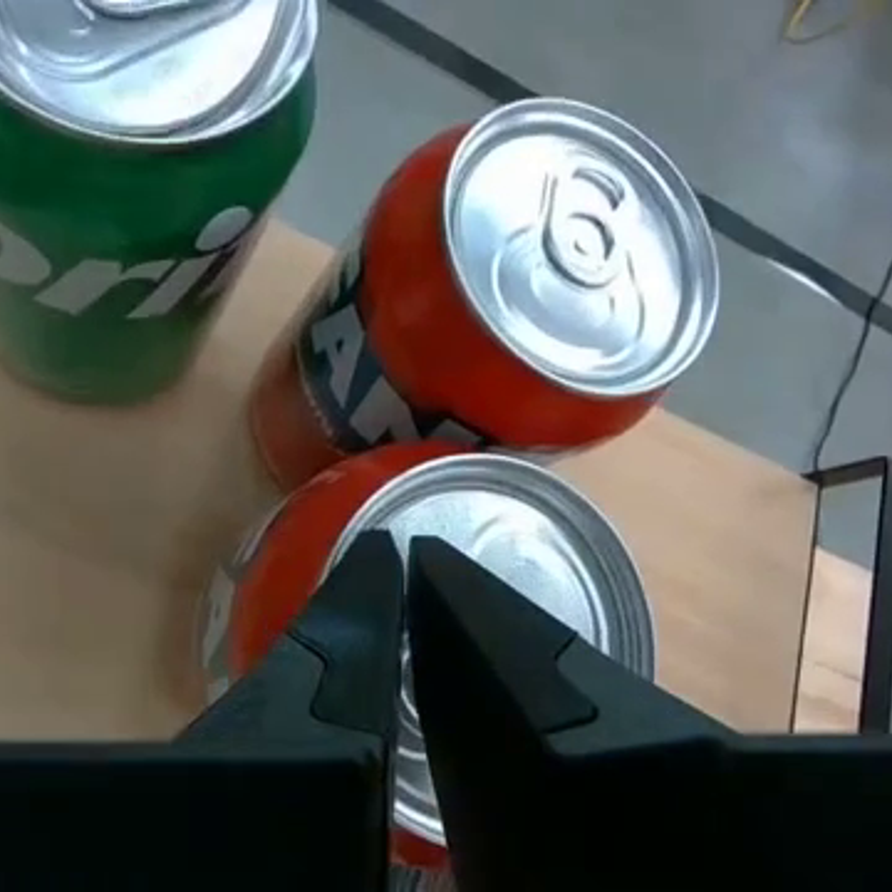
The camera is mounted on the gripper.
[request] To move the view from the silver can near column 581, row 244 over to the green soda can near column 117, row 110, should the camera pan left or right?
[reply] Left.
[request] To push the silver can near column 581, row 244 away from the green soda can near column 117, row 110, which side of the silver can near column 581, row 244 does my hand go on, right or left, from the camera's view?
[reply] Left.
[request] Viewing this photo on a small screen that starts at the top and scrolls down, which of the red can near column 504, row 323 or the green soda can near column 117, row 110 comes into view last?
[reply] The red can.
